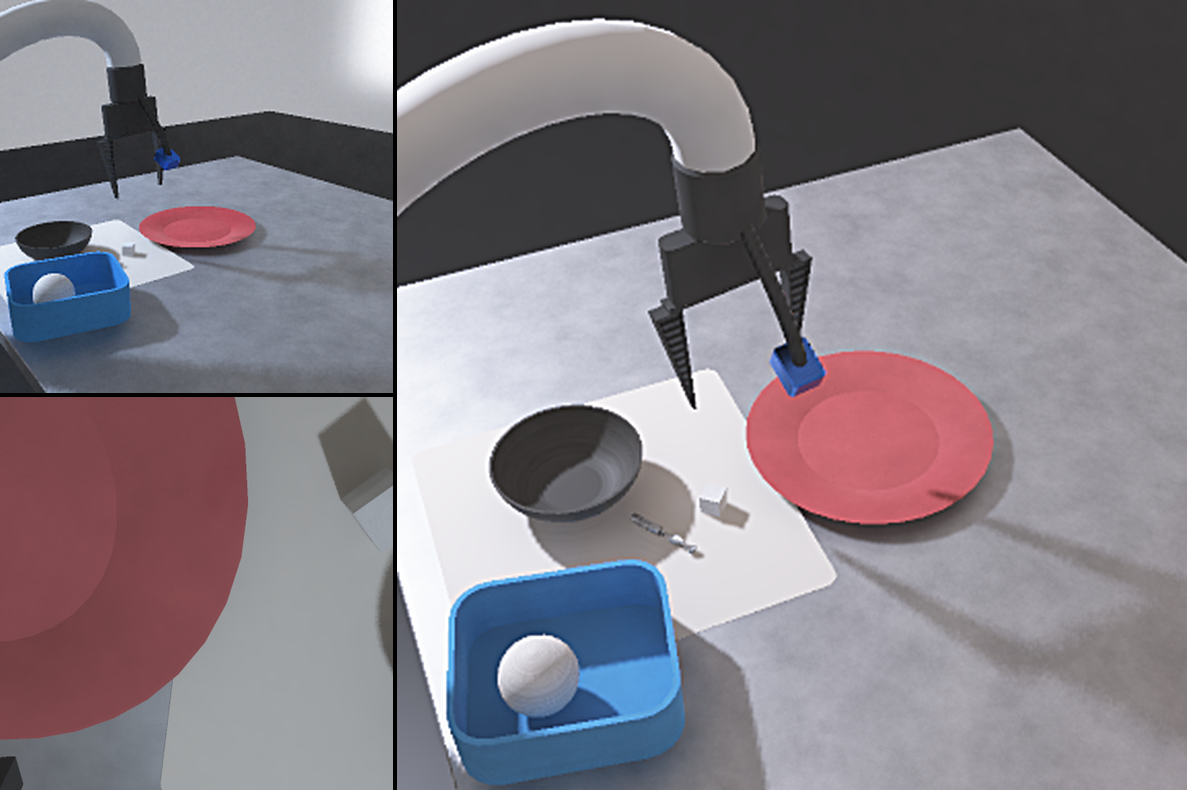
proximity winner the block at [385, 509] vs the plate at [80, 553] = block
the plate at [80, 553] ↔ the block at [385, 509] distance (cm) = 12.9
viewer distance to the spot at pixel [287, 626] (cm) = 21.4
direct distance the spot at pixel [190, 704]–the spot at pixel [287, 626] (cm) = 7.0
the spot at pixel [136, 398] range from camera (cm) = 16.2
measured distance the spot at pixel [131, 769] to the spot at pixel [80, 727] (cm) = 5.5
deeper object, the spot at pixel [80, 727] vs the spot at pixel [204, 566] = spot at pixel [80, 727]
